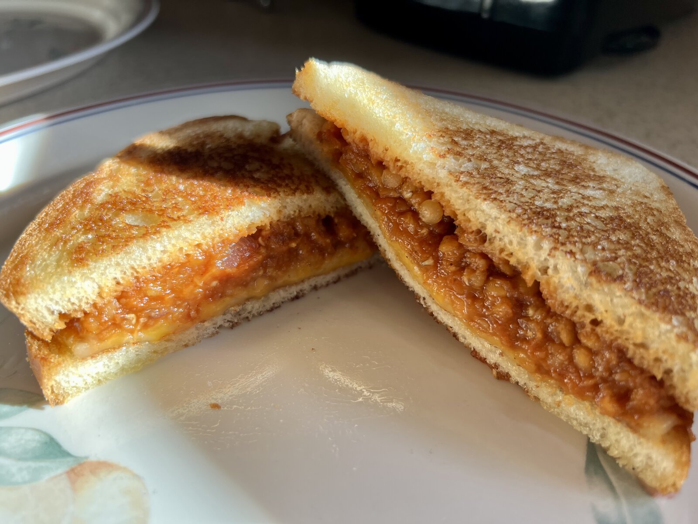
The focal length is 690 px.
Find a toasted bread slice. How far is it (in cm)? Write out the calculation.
Pixel: (137, 356)
Opposite edges: (39, 380), (374, 260)
Apparent size = sqrt((374 - 39)**2 + (380 - 260)**2) = 356 px
Physical size ~ 9.7 cm
Depth = focal length * physical size / apparent size = 690 * 9.7 / 356 = 18.8 cm
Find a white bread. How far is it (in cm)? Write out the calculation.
Pixel: (579, 414)
Opposite edges: (289, 121), (674, 490)
Apparent size = sqrt((674 - 289)**2 + (490 - 121)**2) = 533 px
Physical size ~ 13.7 cm
Depth = focal length * physical size / apparent size = 690 * 13.7 / 533 = 17.7 cm
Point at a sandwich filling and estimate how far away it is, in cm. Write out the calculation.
Pixel: (502, 298)
Opposite edges: (317, 136), (689, 438)
Apparent size = sqrt((689 - 317)**2 + (438 - 136)**2) = 479 px
Physical size ~ 12.7 cm
Depth = focal length * physical size / apparent size = 690 * 12.7 / 479 = 18.3 cm
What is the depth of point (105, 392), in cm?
18.3
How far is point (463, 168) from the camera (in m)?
0.188
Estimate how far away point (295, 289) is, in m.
0.218
